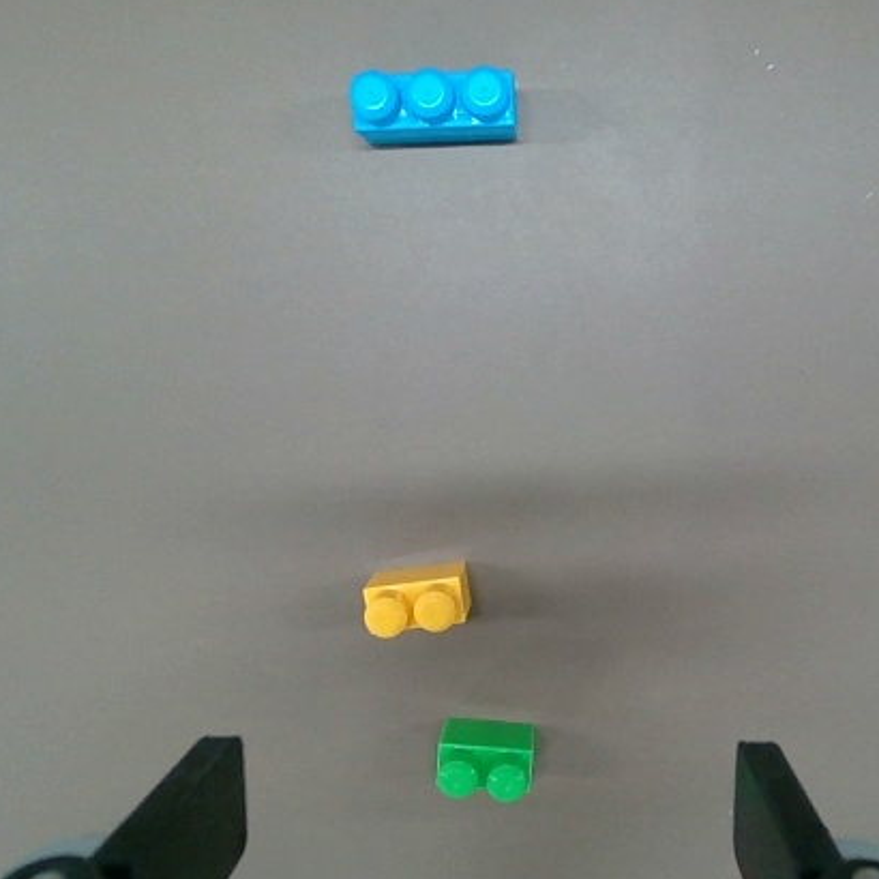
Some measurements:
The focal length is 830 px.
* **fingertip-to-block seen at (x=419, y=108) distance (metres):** 0.397
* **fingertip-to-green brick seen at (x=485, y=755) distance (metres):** 0.401
